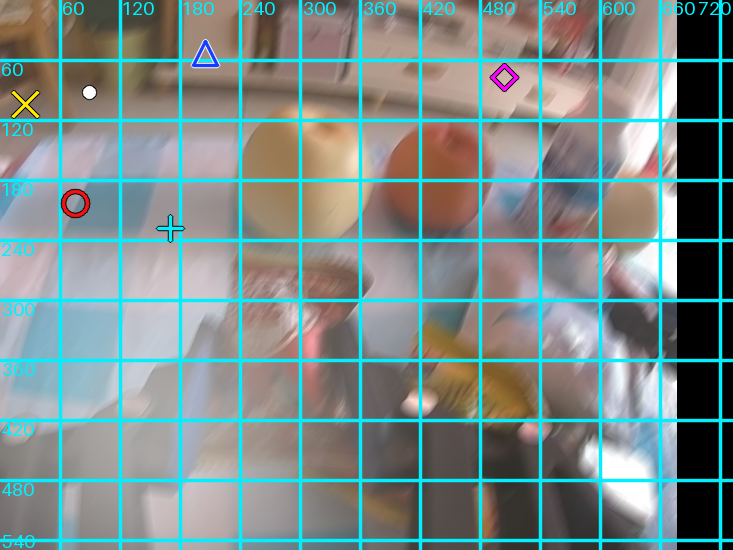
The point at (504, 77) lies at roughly 124.0 cm from the camera.
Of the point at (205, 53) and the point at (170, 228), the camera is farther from the point at (205, 53).
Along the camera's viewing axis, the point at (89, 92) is 111.2 cm out.
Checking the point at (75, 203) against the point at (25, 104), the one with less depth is the point at (75, 203).
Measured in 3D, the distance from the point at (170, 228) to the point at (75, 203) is 7.8 cm.
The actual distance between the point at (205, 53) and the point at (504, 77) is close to 108.0 cm.
